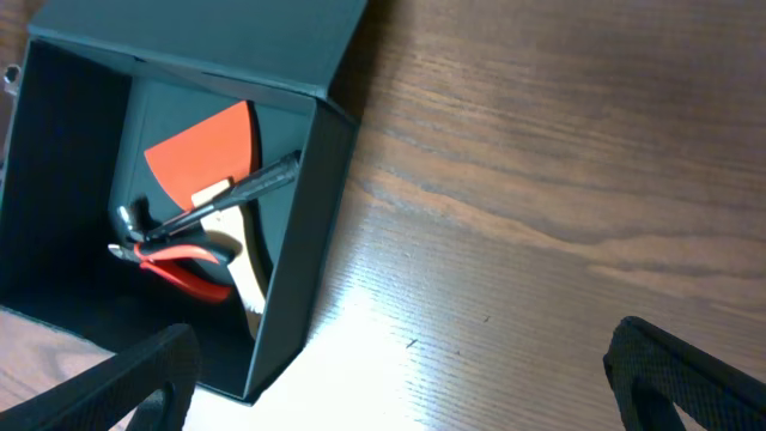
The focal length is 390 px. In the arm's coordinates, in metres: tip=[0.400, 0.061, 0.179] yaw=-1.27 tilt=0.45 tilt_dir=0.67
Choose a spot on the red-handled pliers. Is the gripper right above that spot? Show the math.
Red-handled pliers: at (152, 255)
Spot straight below the gripper: (424, 258)
Error right in the picture ≈ -0.207 m
Error up in the picture ≈ -0.001 m
Picture right, in the arm's axes = (cos(yaw), sin(yaw)) = (cos(-1.27), sin(-1.27)) = (0.296, -0.955)
Picture up, in the arm's axes = (-sin(yaw), cos(yaw)) = (0.955, 0.296)
Move = error right * picture right + error up * picture up = -0.207 * (0.296, -0.955) + (-0.001) * (0.955, 0.296) = (-0.062, 0.197) m
Target = tip + move = (0.400, 0.061) + (-0.062, 0.197) = (0.338, 0.258) m
Distance to move = sqrt((-0.062)^2 + 0.197^2) = 0.207 m
Lined up (within 0.02 m)? 0.207 >= 0.02, so no
